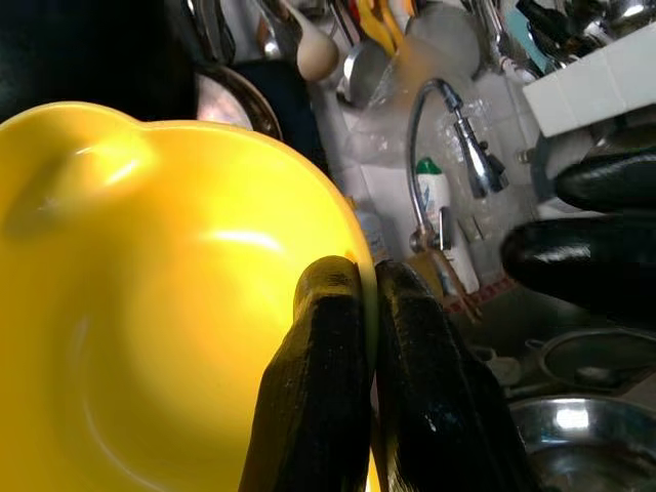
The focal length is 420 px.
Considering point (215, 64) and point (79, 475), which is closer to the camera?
point (79, 475)

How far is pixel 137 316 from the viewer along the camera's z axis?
14.4cm

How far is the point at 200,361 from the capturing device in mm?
137

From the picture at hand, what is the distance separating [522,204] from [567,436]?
530 millimetres

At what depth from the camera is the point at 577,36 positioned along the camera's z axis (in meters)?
0.611

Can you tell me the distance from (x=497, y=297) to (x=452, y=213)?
0.541ft

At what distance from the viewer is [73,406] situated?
0.138 meters

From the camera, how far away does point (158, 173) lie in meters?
0.133

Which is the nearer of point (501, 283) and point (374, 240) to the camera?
point (374, 240)

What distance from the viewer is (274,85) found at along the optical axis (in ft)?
2.016

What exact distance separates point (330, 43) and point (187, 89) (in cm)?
23.4

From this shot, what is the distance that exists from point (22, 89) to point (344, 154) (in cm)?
45.1

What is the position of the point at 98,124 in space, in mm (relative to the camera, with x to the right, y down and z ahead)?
(-70, -36, 123)

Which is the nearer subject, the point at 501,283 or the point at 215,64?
the point at 215,64

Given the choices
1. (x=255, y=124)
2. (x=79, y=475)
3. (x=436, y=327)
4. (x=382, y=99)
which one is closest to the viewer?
(x=436, y=327)

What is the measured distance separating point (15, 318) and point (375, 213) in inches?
24.65

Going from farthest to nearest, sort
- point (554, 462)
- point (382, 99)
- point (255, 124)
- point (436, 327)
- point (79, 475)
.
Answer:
point (382, 99) → point (255, 124) → point (554, 462) → point (79, 475) → point (436, 327)

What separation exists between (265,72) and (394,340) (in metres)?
0.618

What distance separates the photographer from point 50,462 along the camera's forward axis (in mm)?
130

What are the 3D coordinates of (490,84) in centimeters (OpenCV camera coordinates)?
(31.1, -31.7, 81.4)

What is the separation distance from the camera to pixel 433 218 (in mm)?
716

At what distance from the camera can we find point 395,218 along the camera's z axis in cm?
74.1

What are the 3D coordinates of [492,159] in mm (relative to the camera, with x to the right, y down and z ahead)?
(218, -117, 565)
